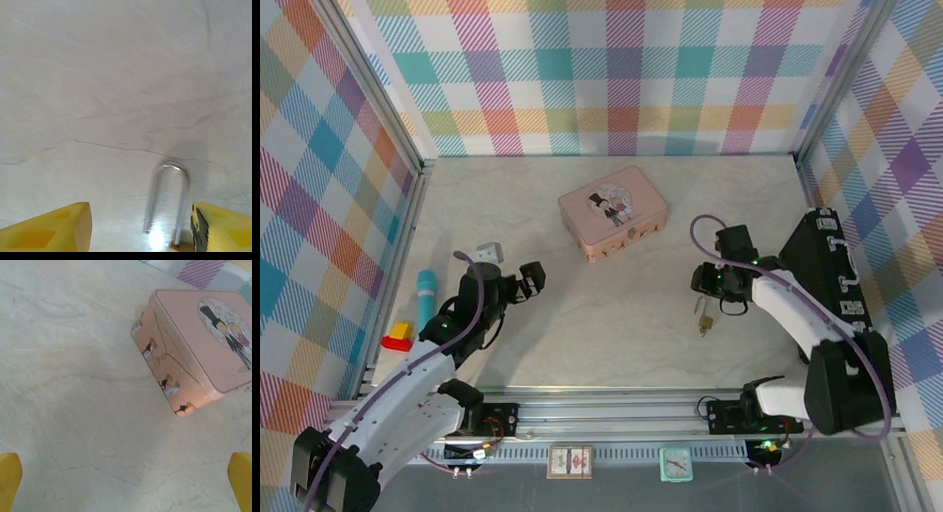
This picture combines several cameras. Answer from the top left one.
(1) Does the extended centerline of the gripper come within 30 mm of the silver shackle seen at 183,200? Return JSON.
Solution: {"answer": false}
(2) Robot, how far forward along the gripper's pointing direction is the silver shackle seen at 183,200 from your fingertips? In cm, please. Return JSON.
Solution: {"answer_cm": 5.0}
